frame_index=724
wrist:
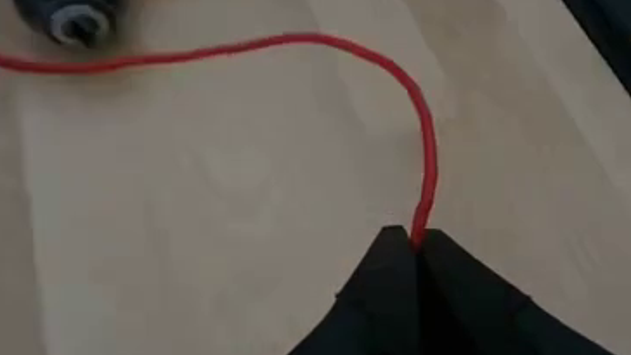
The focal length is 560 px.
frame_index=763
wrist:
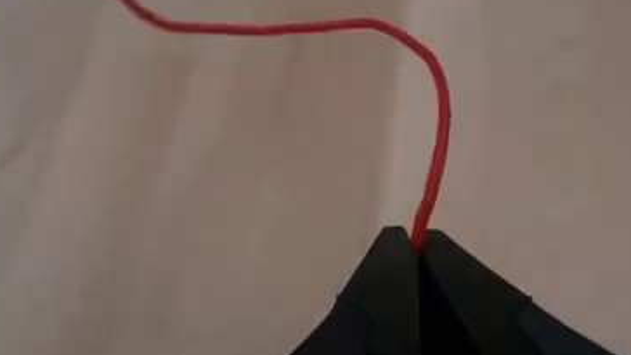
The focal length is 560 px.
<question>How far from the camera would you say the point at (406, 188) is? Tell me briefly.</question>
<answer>I'd say 218 millimetres.</answer>
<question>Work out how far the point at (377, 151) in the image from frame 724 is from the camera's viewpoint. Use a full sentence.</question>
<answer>The point at (377, 151) in the image from frame 724 sits about 222 millimetres away.</answer>
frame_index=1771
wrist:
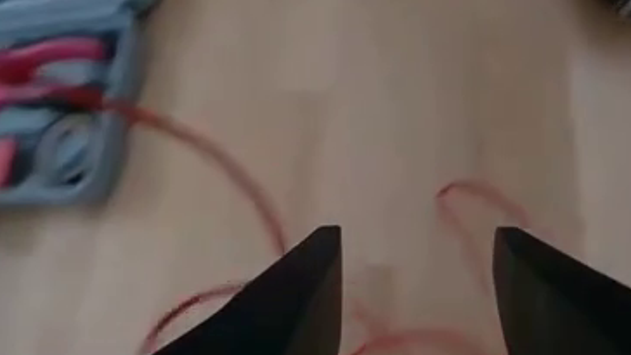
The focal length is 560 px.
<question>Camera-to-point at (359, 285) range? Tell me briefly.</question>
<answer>The depth is 269 millimetres.</answer>
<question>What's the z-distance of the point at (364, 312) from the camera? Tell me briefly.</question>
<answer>About 264 millimetres from the camera.</answer>
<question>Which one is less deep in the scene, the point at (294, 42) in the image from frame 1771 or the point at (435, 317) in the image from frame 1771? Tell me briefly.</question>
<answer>Closer: the point at (435, 317) in the image from frame 1771</answer>
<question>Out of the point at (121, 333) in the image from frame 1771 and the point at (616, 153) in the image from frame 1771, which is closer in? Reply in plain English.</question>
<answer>Looks like the point at (616, 153) in the image from frame 1771.</answer>
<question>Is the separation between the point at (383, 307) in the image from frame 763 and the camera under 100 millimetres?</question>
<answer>Yes.</answer>
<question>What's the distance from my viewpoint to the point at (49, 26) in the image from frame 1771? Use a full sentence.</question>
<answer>The point at (49, 26) in the image from frame 1771 sits about 381 millimetres away.</answer>
